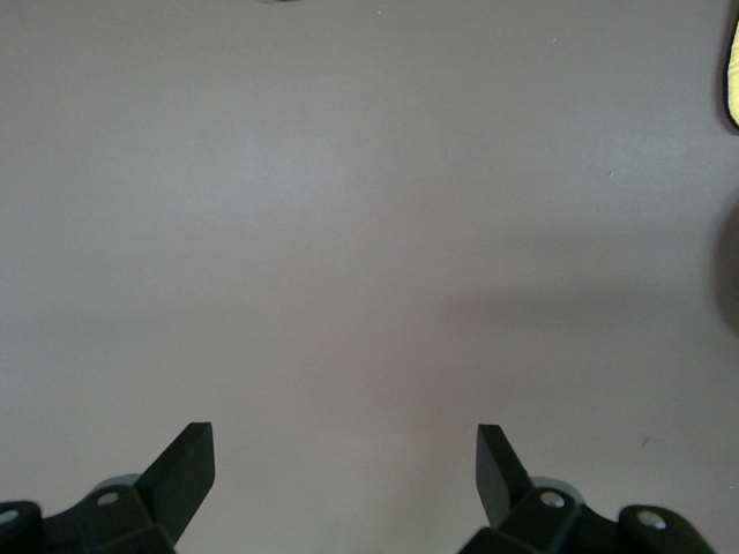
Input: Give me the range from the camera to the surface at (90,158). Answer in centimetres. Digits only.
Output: 61.4
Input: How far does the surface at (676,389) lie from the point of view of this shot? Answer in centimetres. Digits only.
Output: 61.1
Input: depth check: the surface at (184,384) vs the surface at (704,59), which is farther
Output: surface at (184,384)
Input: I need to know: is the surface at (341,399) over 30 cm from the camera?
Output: yes
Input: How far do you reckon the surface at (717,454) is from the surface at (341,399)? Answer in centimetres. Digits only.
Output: 53.5
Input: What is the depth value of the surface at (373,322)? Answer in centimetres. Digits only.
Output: 62.4
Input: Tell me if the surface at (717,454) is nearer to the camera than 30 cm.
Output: no
